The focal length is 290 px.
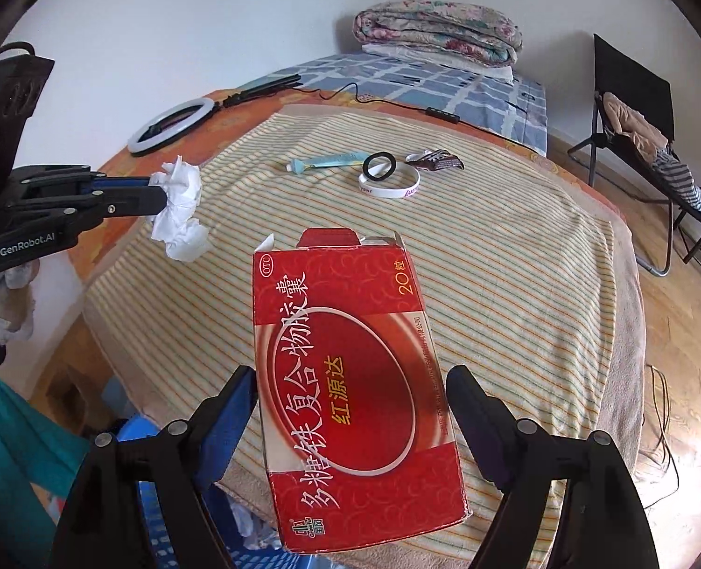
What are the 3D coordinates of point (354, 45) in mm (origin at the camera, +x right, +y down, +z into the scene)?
(18, -1226, 1096)

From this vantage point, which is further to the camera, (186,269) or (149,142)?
(149,142)

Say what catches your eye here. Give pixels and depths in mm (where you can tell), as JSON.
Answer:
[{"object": "blue basket", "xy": [247, 561]}, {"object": "red carton", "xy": [349, 378], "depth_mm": 106}, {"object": "tissue", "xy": [178, 206], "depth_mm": 149}]

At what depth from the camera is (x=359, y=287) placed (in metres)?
0.126

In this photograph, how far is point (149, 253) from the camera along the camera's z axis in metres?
0.273

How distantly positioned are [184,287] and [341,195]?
0.630ft

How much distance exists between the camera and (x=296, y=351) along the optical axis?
10.9 cm

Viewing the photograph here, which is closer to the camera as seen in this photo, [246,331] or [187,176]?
[187,176]

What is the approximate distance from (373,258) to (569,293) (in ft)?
0.766

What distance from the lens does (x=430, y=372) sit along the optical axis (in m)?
0.110

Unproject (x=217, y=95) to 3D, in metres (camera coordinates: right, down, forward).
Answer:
(-0.409, -0.584, 0.673)

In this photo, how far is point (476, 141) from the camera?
0.378 meters

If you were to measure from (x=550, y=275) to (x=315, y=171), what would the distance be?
0.290 meters

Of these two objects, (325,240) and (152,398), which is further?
(152,398)

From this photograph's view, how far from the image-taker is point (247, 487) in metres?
0.157

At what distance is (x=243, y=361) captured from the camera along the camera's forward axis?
0.208 m

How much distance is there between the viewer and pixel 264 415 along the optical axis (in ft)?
0.314

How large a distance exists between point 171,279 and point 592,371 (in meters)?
0.425
